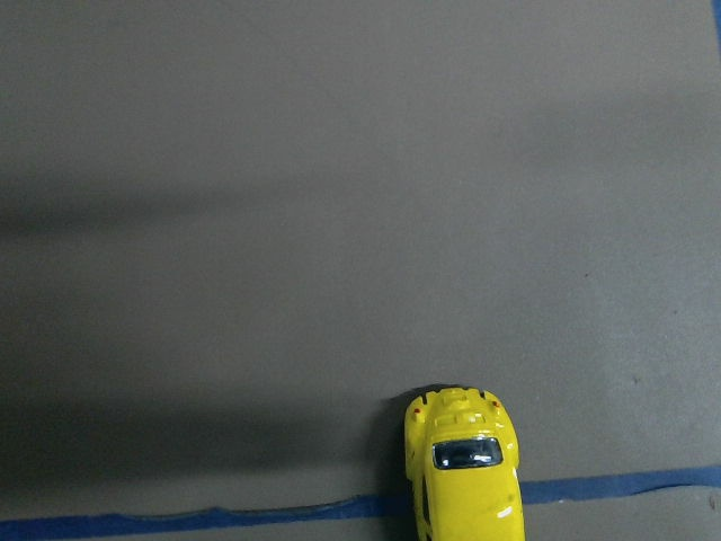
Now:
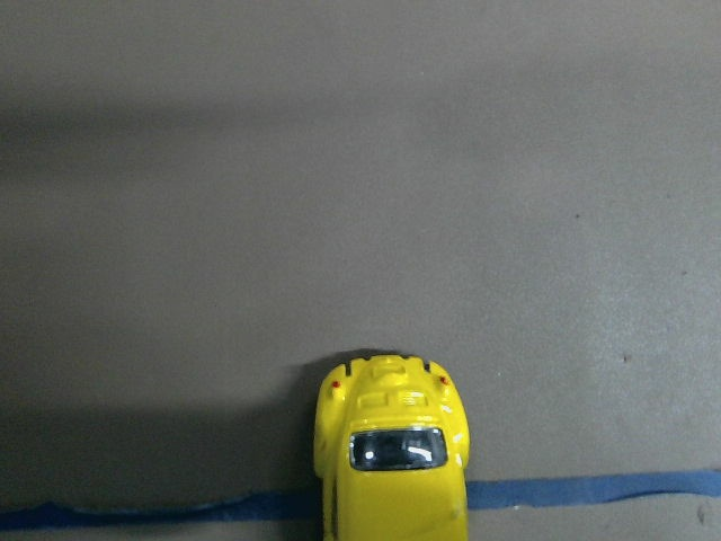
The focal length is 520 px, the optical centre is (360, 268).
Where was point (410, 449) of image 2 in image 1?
[475, 453]
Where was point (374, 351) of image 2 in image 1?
[442, 385]
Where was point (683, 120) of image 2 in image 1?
[661, 197]
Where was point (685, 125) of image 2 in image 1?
[663, 201]
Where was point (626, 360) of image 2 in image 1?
[637, 382]
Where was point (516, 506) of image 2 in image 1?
[561, 500]
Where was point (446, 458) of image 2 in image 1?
[502, 459]
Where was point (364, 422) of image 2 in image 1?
[441, 435]
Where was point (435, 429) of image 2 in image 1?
[492, 439]
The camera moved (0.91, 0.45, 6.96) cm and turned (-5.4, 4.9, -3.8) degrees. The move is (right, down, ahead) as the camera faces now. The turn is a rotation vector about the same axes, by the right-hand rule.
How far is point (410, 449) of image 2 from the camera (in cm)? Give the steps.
Same point in image 1: (475, 453)
Lens distortion: small
Without the rotation = (475, 453) rotated by (5.4, -4.9, 3.8) degrees = (416, 403)
Shift in y = 403 - 449 = -46 px
Pixels from centre = 403 - 268 = 135 px
Depth = (focal length * move down - pixels from centre * move ahead) / shift = (520 * 0.45 - 135 * 6.96) / (-46) = (234 - 939.6) / (-46) = -705.6 / (-46) = 15.3 cm
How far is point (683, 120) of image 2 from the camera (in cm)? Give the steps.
Same point in image 1: (661, 197)
Lens distortion: small
Without the rotation = (661, 197) rotated by (5.4, -4.9, 3.8) degrees = (614, 169)
Shift in x = 614 - 683 = -69 px
Pixels from centre = 614 - 360 = 254 px
Depth = (focal length * move right - pixels from centre * move ahead) / shift = (520 * 0.91 - 254 * 6.96) / (-69) = (473.2 - 1767.84) / (-69) = -1294.64 / (-69) = 18.8 cm
